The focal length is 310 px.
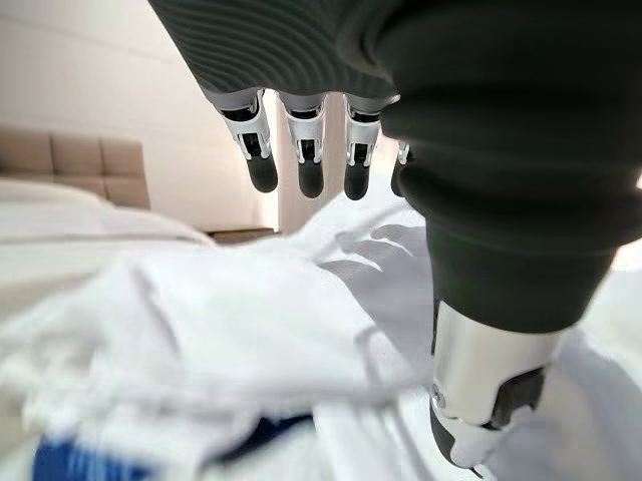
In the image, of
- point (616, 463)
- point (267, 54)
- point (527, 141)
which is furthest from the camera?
point (616, 463)

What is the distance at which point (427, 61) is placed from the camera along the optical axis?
0.154 feet

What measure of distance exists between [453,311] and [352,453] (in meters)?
0.054

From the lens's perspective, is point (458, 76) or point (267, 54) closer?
point (458, 76)

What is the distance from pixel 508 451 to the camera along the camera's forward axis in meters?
0.110

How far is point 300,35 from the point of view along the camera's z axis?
0.065 m

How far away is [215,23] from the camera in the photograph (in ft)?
0.199

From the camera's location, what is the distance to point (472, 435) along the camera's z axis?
0.243ft

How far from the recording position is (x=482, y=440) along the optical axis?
2.93 inches

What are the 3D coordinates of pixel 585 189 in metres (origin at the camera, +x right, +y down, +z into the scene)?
(0.036, -0.010, 0.045)

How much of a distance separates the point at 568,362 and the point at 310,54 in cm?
15.8

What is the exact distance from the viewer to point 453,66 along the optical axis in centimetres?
4.5

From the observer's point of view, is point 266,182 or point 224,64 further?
point 266,182

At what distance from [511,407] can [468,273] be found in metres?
0.034

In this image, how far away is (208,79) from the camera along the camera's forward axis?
79mm

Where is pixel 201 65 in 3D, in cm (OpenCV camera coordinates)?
(-3.1, -4.6, 7.3)

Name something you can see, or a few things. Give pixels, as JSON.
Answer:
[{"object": "cloth", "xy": [252, 342]}]

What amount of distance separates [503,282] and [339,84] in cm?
6.3
